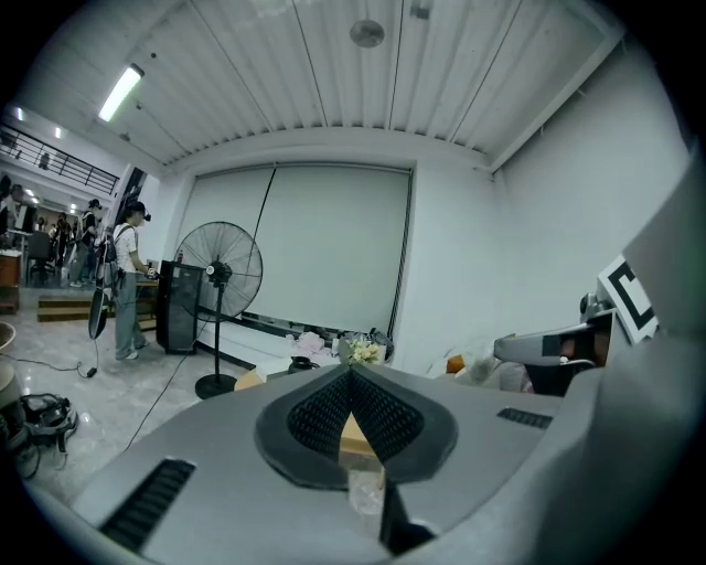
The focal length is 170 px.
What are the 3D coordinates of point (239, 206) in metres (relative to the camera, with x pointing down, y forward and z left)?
(-0.978, 1.713, 1.362)

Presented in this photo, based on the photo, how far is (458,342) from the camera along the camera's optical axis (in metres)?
1.314

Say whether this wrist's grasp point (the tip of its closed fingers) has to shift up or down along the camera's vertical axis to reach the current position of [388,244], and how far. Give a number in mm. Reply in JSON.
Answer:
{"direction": "up", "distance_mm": 464}

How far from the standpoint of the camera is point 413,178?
59.64 inches

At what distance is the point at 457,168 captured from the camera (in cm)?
135.5

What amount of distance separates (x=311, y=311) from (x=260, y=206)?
1.350 metres

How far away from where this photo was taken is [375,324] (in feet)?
5.170

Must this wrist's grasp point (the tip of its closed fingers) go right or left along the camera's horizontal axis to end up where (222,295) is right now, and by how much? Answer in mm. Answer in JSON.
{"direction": "left", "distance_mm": 958}

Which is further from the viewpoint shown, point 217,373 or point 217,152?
point 217,152

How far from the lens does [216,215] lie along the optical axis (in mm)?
1739

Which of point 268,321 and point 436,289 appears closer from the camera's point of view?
point 436,289

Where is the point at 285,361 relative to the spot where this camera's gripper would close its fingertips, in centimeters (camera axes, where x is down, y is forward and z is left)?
(42.4, 85.1, 42.2)

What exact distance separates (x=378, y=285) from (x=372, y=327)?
0.412m

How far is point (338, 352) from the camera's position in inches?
57.62

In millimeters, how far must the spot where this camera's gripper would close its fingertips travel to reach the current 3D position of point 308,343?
1551

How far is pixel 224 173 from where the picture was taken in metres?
1.761

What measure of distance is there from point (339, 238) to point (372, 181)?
29.19 inches

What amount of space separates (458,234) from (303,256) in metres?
1.505

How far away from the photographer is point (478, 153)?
50.93 inches

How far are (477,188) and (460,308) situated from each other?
126.9 cm

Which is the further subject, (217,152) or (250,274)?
(217,152)

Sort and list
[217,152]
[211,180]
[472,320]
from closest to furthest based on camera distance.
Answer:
[472,320] < [217,152] < [211,180]

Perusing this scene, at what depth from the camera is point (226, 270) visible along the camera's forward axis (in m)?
1.029

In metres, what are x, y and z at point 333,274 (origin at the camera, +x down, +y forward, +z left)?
(-0.116, 1.608, 0.166)

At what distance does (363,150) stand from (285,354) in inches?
85.26

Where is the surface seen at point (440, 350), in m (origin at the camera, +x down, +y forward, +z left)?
(0.572, 1.320, -0.800)

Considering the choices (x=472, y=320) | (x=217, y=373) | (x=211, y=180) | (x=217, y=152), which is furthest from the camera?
(x=211, y=180)
